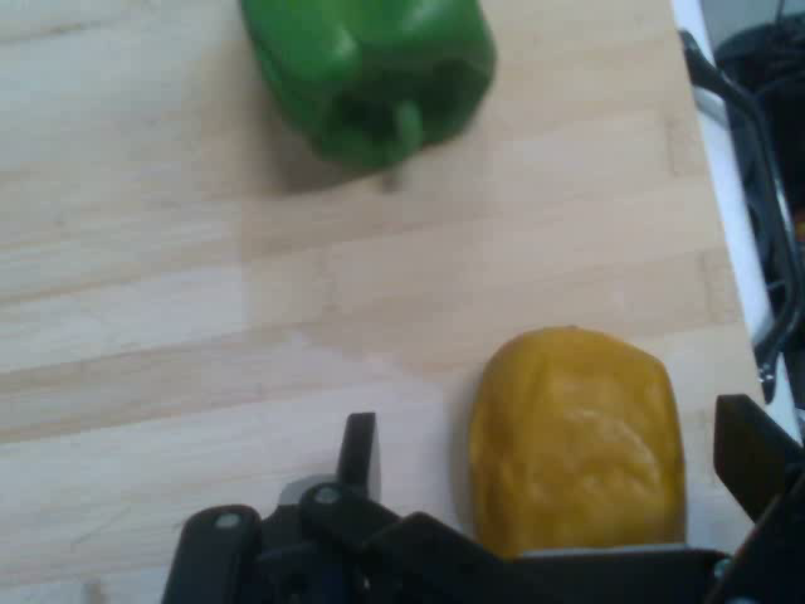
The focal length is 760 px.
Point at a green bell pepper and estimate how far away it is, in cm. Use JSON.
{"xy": [367, 69], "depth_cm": 20.5}
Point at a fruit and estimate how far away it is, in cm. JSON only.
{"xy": [579, 427], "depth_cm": 19.7}
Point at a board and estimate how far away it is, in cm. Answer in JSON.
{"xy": [151, 315], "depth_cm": 25.9}
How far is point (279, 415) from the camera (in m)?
0.250
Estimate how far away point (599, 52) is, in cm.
25.3
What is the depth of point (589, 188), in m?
0.248
